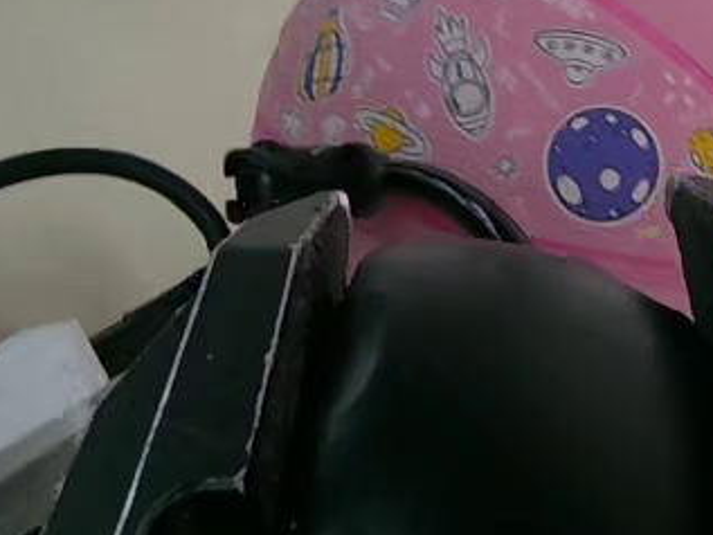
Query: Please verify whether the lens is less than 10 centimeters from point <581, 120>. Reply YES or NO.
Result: NO
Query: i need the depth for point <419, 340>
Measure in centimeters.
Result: Approximately 7.2 centimeters.
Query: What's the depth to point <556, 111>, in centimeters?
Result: Close to 20.0 centimeters.
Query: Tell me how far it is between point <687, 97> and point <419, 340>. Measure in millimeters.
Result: Just about 154 millimeters.
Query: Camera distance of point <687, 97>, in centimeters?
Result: I'd estimate 19.9 centimeters.
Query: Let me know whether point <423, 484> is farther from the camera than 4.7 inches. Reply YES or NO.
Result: NO
